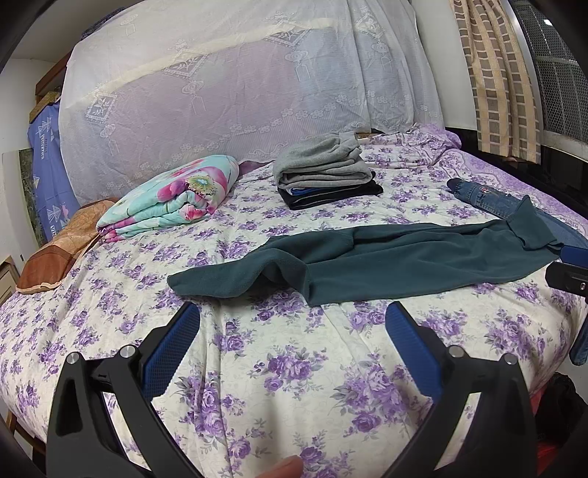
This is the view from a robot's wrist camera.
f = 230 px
How far away does the floral bedspread near (287, 371) sit from the point where this was shot?
approx. 6.9 inches
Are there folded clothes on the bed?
Yes, a stack of them.
What is the distance between the spot at pixel (268, 188) and the floral bedspread near (287, 371), measured point to point?
approx. 25.0 inches
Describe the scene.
A bed covered with a white and purple floral sheet has a dark green garment spread across it. Behind the garment are a stack of folded grey and dark clothes, a rolled floral quilt and some denim. Black gripper fingers with blue pads are in the foreground, and a pale patterned cloth hangs at the back.
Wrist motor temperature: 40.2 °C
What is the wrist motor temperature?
40.2 °C
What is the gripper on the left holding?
Nothing; its jaws are open.
